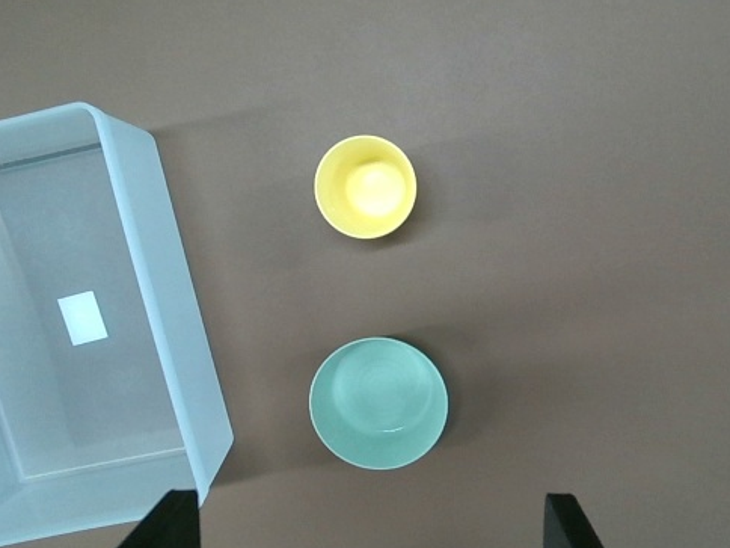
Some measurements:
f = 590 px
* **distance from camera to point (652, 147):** 490 mm
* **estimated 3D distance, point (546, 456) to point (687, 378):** 149 mm
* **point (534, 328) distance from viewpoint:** 524 mm
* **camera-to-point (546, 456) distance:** 540 mm
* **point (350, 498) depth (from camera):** 567 mm
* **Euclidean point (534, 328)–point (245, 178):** 294 mm
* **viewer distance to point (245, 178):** 534 mm
